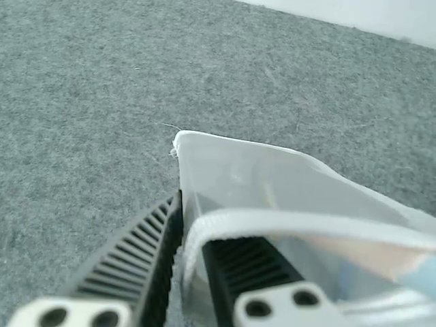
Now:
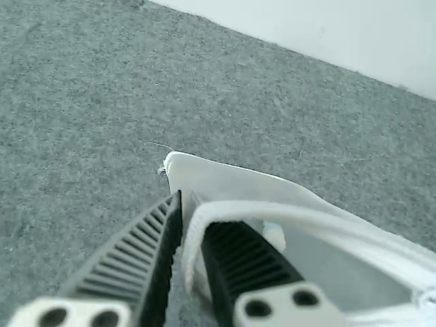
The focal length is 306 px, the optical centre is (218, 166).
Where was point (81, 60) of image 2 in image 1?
[54, 51]
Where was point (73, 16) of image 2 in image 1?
[39, 2]
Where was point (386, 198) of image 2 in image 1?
[391, 165]
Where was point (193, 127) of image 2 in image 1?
[180, 111]
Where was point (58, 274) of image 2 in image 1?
[56, 281]
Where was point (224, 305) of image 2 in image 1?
on the gripper
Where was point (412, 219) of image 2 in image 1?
[420, 184]
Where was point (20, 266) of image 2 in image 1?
[16, 277]
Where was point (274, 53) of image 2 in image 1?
[263, 17]
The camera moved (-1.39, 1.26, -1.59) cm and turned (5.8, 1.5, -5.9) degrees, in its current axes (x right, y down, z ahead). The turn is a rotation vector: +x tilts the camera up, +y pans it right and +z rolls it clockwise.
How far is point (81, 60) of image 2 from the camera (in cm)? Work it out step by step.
Match in image 1: (54, 51)
Lens distortion: small
Corrected for the turn = (54, 51) rotated by (-5.8, -1.5, 5.9) degrees = (60, 68)
Shift in x = 60 - 81 = -21 px
Pixels from centre = 60 - 218 = -158 px
Depth = (focal length * move right - pixels from centre * move ahead) / shift = (306 * (-1.39) - (-158) * (-1.59)) / (-21) = (-425.34 - 251.22) / (-21) = -676.56 / (-21) = 32.2 cm
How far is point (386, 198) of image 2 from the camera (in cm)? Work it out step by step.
Match in image 1: (391, 165)
Lens distortion: small
Corrected for the turn = (391, 165) rotated by (-5.8, -1.5, 5.9) degrees = (379, 213)
Shift in y = 213 - 198 = 15 px
Pixels from centre = 213 - 166 = 47 px
Depth = (focal length * move down - pixels from centre * move ahead) / shift = (306 * 1.26 - 47 * (-1.59)) / 15 = (385.56 - (-74.73)) / 15 = 460.29 / 15 = 30.7 cm
